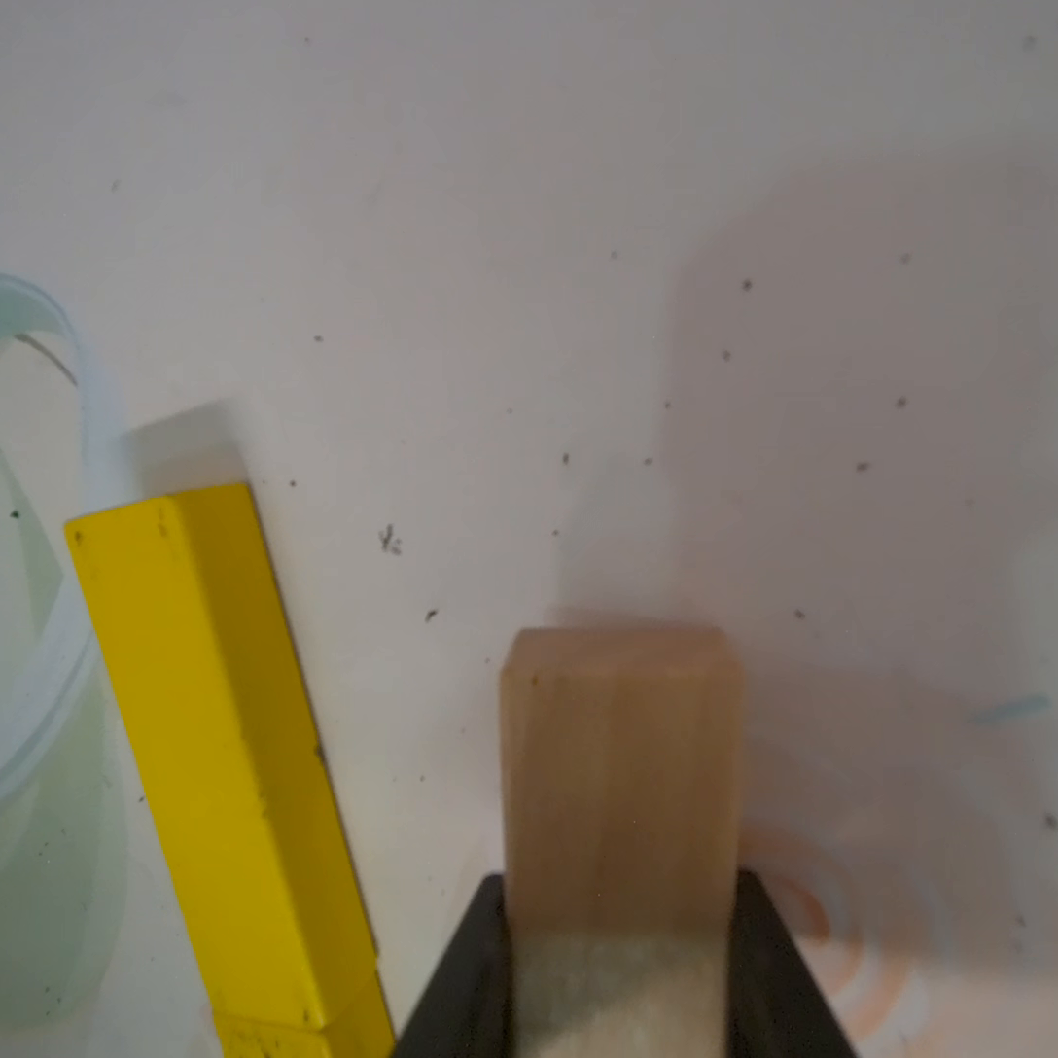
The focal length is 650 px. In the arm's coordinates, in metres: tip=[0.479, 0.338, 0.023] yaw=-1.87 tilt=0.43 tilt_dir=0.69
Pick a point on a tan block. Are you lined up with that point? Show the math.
Tan block: at (619, 774)
Spot straight below the gripper: (621, 896)
Error right in the picture ≈ 0.003 m
Error up in the picture ≈ 0.026 m
Picture right, in the arm's axes = (cos(yaw), sin(yaw)) = (cos(-1.87), sin(-1.87)) = (-0.295, -0.956)
Picture up, in the arm's axes = (-sin(yaw), cos(yaw)) = (0.956, -0.295)
Move = error right × picture right + error up × picture up = 0.003 × (-0.295, -0.956) + 0.026 × (0.956, -0.295) = (0.024, -0.011) m
New position = tip + move = (0.479, 0.338) + (0.024, -0.011) = (0.503, 0.327) m
Distance to move = √(0.024² + (-0.011)²) = 0.026 m
Lined up (within 0.02 m)? 0.026 ≥ 0.02, so no
